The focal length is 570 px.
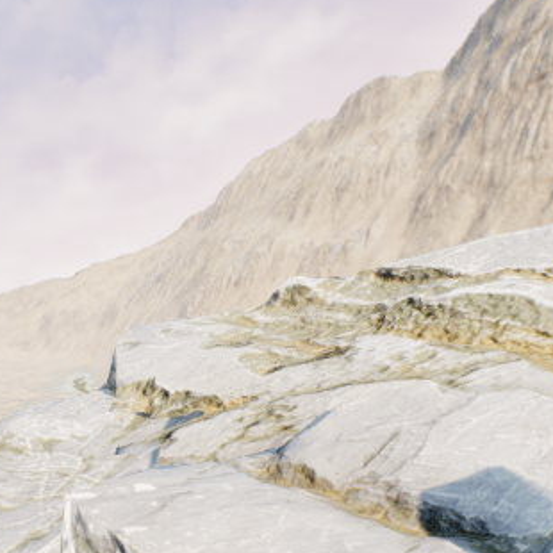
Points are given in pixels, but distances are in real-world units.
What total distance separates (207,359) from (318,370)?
125 inches

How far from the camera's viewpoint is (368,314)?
47.3 ft

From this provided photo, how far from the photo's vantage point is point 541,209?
4816 centimetres

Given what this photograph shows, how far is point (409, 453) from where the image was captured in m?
7.36

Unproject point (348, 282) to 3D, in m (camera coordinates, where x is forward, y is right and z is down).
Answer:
(15.99, 1.79, 0.32)

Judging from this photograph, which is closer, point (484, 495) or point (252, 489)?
point (484, 495)

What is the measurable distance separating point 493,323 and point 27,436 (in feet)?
35.5

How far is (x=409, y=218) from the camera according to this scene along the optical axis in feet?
217

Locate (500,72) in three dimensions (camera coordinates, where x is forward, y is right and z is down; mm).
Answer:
(70418, 22309, -20106)

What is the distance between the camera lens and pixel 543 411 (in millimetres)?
7249

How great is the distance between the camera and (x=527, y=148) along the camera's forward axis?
185 ft

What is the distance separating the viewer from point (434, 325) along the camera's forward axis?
42.8 ft

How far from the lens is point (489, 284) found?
510 inches

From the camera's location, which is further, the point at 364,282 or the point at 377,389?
the point at 364,282

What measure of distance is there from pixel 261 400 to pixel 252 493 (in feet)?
15.5

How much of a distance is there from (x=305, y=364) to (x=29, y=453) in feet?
22.8

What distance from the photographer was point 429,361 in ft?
37.3

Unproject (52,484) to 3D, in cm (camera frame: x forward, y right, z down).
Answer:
(1088, -471, 437)

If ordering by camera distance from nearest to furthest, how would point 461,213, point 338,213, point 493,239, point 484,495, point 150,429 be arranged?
point 484,495 < point 150,429 < point 493,239 < point 461,213 < point 338,213

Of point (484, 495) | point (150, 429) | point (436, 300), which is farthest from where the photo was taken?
point (436, 300)

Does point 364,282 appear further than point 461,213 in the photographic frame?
No

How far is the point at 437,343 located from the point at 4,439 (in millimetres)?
10616

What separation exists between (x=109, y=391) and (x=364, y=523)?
11.0m
